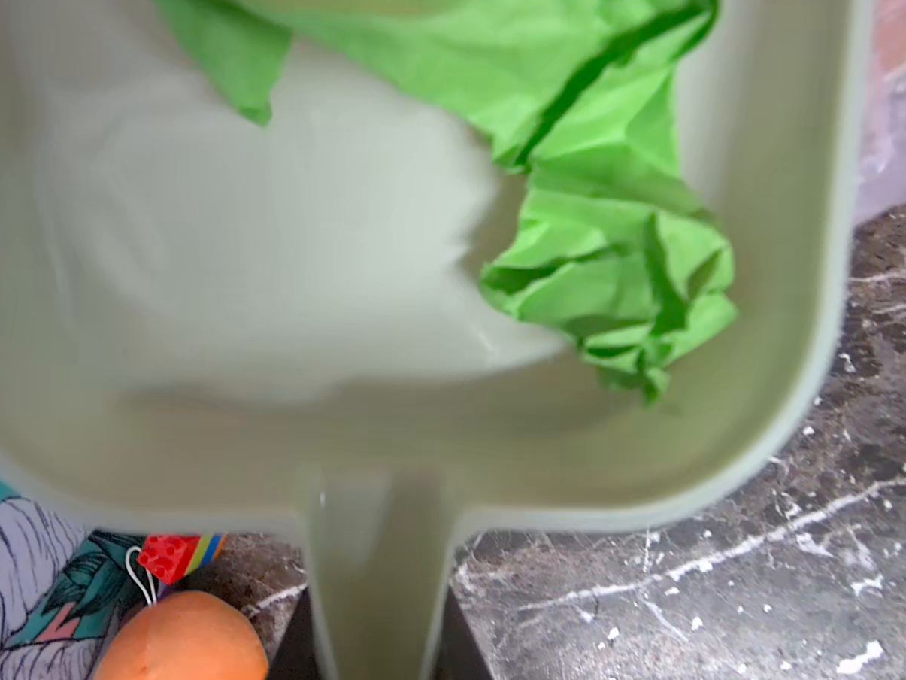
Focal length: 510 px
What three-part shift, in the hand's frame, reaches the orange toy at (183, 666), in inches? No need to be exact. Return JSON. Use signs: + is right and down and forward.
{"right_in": -5, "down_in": 10, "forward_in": 6}

